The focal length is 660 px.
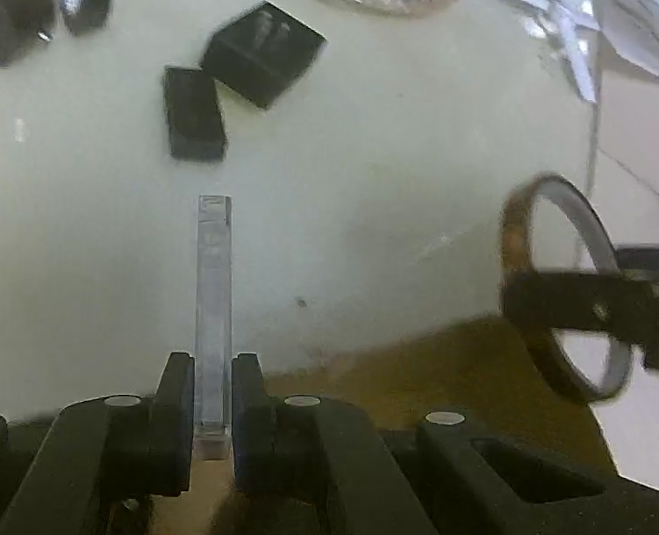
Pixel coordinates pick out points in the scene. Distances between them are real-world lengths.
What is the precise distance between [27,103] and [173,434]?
1.024 feet

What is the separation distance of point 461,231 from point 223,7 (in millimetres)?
244

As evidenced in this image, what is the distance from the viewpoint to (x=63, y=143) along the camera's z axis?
0.339m

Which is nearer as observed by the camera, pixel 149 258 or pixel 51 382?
pixel 51 382

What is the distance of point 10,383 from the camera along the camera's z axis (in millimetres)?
258

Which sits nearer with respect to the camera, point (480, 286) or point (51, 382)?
point (51, 382)

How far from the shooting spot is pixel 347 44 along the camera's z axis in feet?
1.624

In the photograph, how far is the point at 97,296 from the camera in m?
0.298

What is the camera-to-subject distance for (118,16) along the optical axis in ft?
1.369

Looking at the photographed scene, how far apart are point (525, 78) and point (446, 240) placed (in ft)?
0.838

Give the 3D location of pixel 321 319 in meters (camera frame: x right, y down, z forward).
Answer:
(-0.004, 0.027, 0.343)

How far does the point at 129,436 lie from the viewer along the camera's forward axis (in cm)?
9.8

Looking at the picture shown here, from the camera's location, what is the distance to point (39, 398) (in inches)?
10.26

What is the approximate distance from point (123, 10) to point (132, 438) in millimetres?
403

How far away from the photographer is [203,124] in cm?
36.5

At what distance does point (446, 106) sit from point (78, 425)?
452 mm

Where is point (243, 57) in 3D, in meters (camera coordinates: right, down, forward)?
(-0.050, -0.127, 0.378)

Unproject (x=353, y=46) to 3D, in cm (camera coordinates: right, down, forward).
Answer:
(2.2, -17.5, 49.9)

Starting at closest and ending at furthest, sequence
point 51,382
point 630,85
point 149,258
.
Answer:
1. point 51,382
2. point 149,258
3. point 630,85

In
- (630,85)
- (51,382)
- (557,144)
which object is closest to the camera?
(51,382)

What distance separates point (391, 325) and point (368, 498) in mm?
285

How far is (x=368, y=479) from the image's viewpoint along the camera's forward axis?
0.264ft
